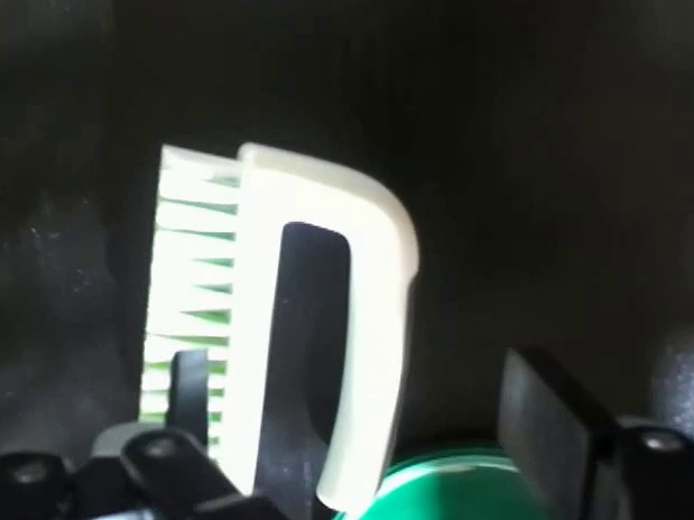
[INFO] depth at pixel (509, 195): 218 millimeters.
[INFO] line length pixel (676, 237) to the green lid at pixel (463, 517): 91 millimeters.
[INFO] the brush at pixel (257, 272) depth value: 188 millimeters.
